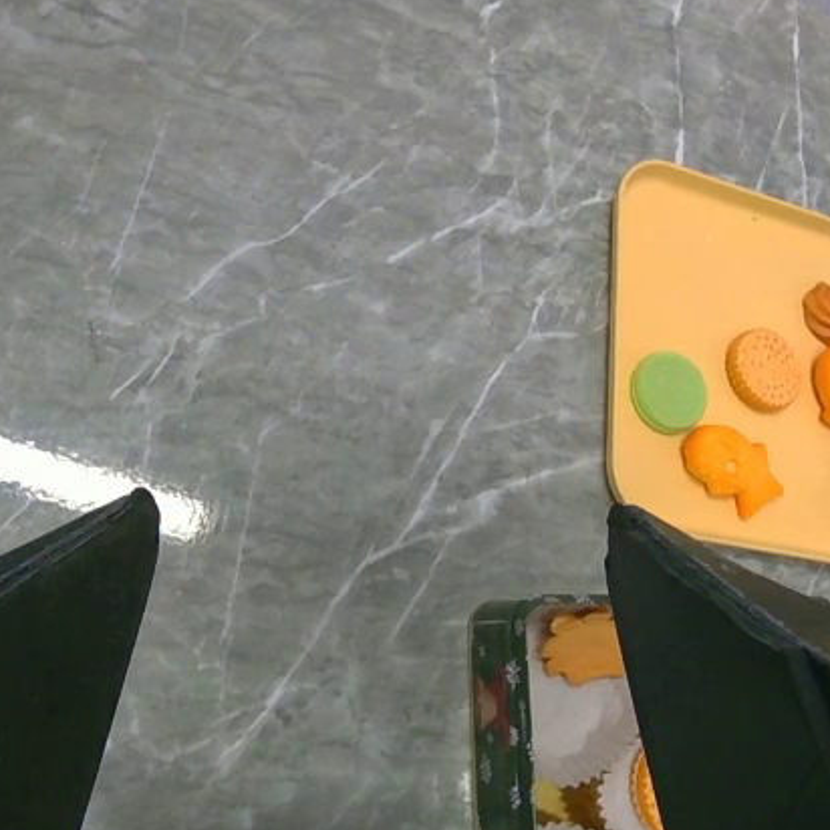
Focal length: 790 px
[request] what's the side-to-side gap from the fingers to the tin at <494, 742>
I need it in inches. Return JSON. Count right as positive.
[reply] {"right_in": 1.6}
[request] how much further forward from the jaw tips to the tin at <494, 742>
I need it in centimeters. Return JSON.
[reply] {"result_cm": 2.7}
